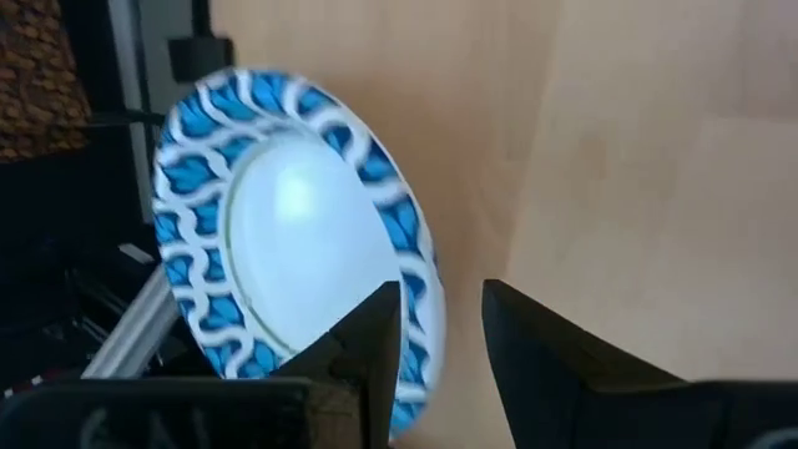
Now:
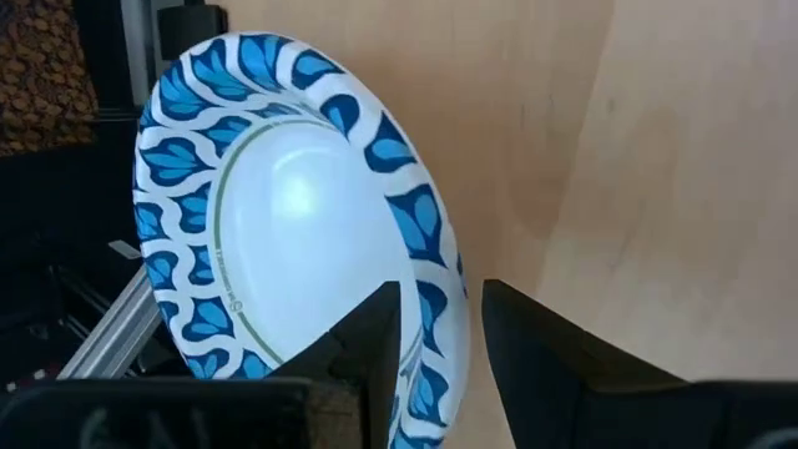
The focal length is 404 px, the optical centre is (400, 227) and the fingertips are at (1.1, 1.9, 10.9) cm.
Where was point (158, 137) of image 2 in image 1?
[178, 155]
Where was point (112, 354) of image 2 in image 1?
[133, 350]
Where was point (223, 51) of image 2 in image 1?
[237, 85]
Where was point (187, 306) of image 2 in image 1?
[203, 302]
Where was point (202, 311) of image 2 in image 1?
[216, 305]
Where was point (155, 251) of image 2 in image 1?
[172, 253]
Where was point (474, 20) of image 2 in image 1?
[443, 47]
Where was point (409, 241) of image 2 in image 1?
[394, 240]
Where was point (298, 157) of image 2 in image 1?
[299, 169]
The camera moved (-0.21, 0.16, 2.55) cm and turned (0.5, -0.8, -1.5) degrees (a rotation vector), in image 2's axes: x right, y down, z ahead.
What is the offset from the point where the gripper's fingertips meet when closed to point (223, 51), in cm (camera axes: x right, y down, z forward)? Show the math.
Match in image 1: (237, 85)
Lens distortion: small
Without the rotation = (237, 85) rotated by (-0.5, 0.8, 1.5) degrees = (248, 86)
Disparity in y = 86 - 51 = 35 px
Pixels from centre = 86 - 227 = -141 px
Depth = (focal length * move down - pixels from centre * move ahead) / disparity = (404 * 0.16 - (-141) * 2.55) / 35 = (64.64 - (-359.55)) / 35 = 424.19 / 35 = 12.1 cm
Right of the camera = (x - centre x) * depth / focal length = (223 - 400) * 12.1 / 404 = -5.3 cm
Down from the camera = (y - centre y) * depth / focal length = (51 - 227) * 12.1 / 404 = -5.3 cm
From the fingertips = (right, down, depth) - fingertips = (-5.3, -5.3, 12.1) - (1.1, 1.9, 10.9) = (-6.4, -7.2, 1.2) cm
Between the fingers? no
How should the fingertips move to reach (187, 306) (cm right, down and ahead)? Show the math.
Match in image 1: (203, 302)
Lens distortion: small
Without the rotation = (203, 302) rotated by (-0.5, 0.8, 1.5) degrees = (208, 300)
Disparity in x = 208 - 187 = 21 px
Pixels from centre = 208 - 400 = -192 px
Depth = (focal length * move right - pixels from centre * move ahead) / disparity = (404 * (-0.21) - (-192) * 2.55) / 21 = (-84.84 - (-489.6)) / 21 = 404.76 / 21 = 19.3 cm
Right of the camera = (x - centre x) * depth / focal length = (187 - 400) * 19.3 / 404 = -10.2 cm
Down from the camera = (y - centre y) * depth / focal length = (306 - 227) * 19.3 / 404 = 3.8 cm
From the fingertips = (right, down, depth) - fingertips = (-10.2, 3.8, 19.3) - (1.1, 1.9, 10.9) = (-11.3, 1.9, 8.4) cm
Between the fingers? no
